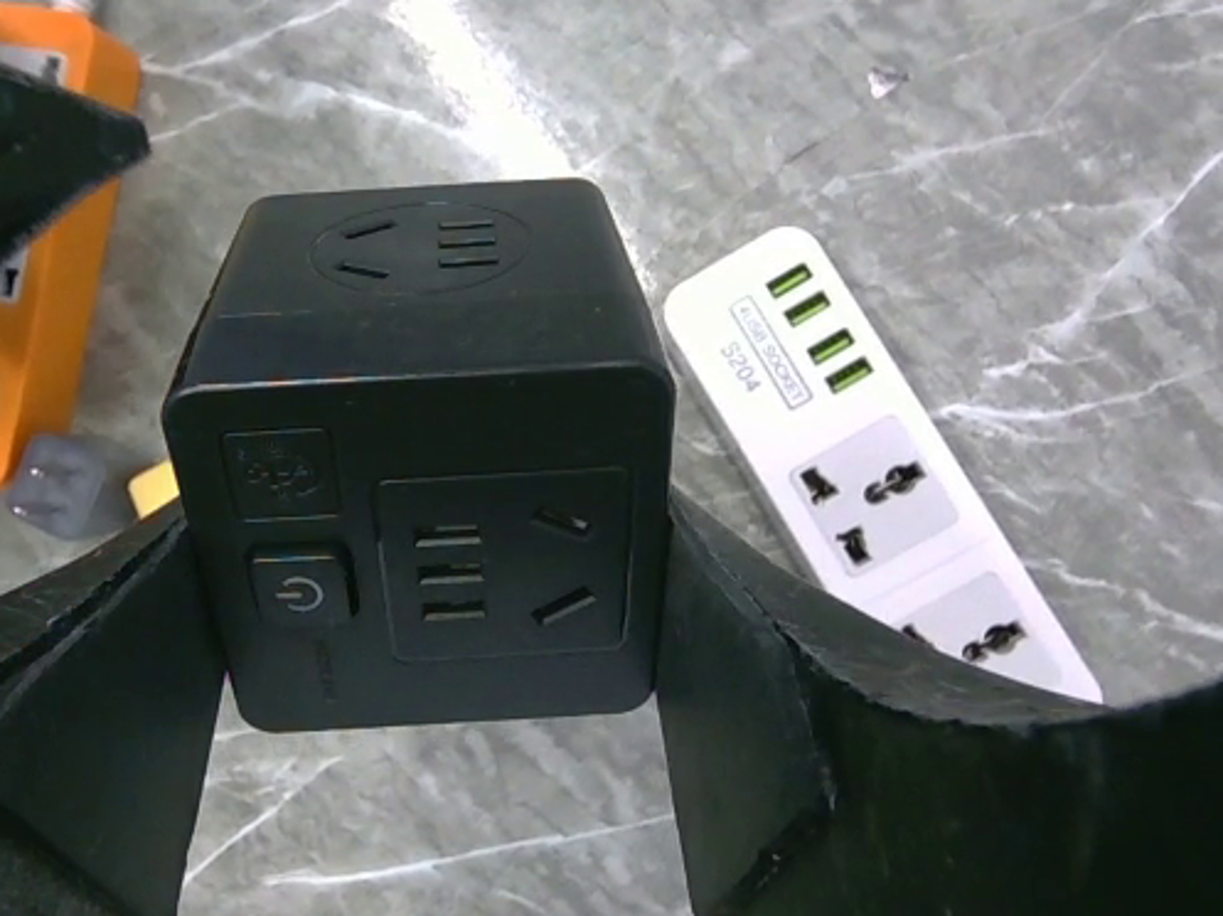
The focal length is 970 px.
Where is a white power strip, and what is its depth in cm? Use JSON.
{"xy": [867, 491], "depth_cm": 26.7}
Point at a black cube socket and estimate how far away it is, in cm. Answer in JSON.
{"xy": [419, 409], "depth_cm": 10.9}
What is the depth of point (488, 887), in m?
0.31
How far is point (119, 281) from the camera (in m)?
0.34
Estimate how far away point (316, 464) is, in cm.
11.3
